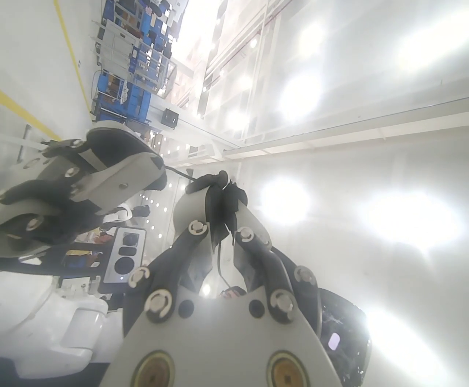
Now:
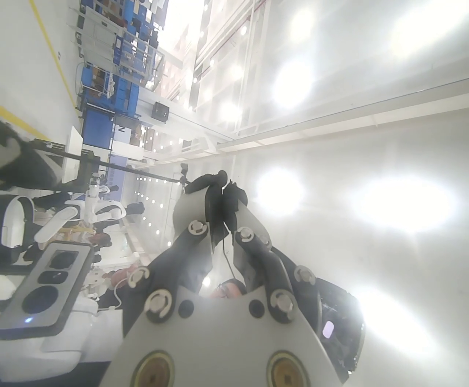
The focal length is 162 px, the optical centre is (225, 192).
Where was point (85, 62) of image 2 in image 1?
[102, 70]
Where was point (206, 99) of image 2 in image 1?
[214, 107]
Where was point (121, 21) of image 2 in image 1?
[138, 33]
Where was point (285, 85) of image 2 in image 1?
[292, 96]
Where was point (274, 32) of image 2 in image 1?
[284, 46]
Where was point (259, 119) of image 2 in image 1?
[266, 128]
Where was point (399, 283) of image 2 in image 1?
[407, 301]
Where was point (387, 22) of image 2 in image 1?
[396, 39]
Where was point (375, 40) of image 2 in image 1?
[383, 55]
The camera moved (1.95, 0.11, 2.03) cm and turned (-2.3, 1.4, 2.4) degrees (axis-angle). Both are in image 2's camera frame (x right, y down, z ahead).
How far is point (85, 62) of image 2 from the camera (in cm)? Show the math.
Match in image 1: (102, 70)
Lens distortion: small
With the camera's turn undone = (102, 70) rotated by (2.3, -1.4, -2.4) degrees = (86, 63)
Shift in x = 86 − 85 = 1 px, too small to triangulate
Depth ≈ 435.0 cm
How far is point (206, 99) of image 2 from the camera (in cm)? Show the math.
Match in image 1: (214, 107)
Lens distortion: small
With the camera's turn undone = (214, 107) rotated by (2.3, -1.4, -2.4) degrees = (206, 99)
Shift in x = 206 − 206 = 0 px, too small to triangulate
Depth ≈ 921.6 cm
